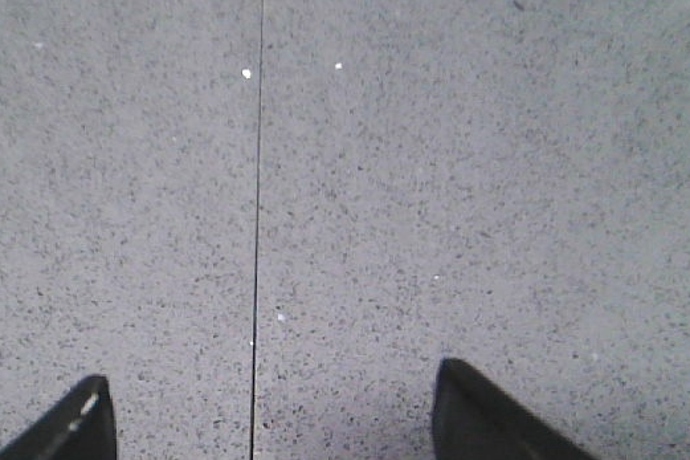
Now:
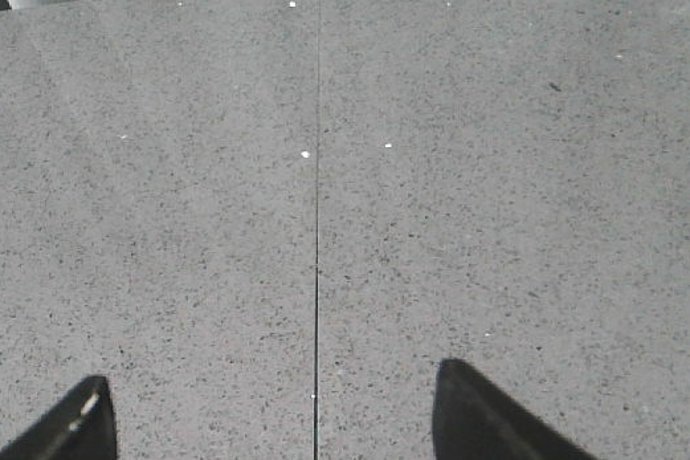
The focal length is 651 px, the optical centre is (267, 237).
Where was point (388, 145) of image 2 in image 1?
[338, 65]
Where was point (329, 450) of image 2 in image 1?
[267, 400]
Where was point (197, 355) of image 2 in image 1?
[125, 299]
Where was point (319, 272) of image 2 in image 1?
[260, 207]
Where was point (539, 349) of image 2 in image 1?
[490, 293]
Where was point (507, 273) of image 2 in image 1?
[460, 211]
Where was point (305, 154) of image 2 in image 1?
[246, 73]
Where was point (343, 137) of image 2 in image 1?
[289, 54]
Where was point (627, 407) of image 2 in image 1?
[576, 355]
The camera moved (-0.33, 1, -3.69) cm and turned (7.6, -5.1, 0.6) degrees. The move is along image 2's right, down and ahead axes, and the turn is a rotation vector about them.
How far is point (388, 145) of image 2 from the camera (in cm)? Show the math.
Same point in image 1: (338, 65)
Lens distortion: small
Without the rotation = (338, 65) rotated by (-7.6, 5.1, -0.6) degrees = (393, 152)
Shift in y = 152 - 145 = 7 px, too small to triangulate
Depth ~ 46.3 cm
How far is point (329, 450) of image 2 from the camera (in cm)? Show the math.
Same point in image 1: (267, 400)
Lens distortion: small
Without the rotation = (267, 400) rotated by (-7.6, 5.1, -0.6) degrees = (329, 496)
Shift in y = 496 - 450 = 46 px
Pixels from centre = 496 - 237 = 259 px
Depth = (focal length * move down - pixels from centre * move ahead) / shift = (651 * 1 - 259 * (-3.69)) / 46 = (651 - (-955.71)) / 46 = 1606.71 / 46 = 34.9 cm
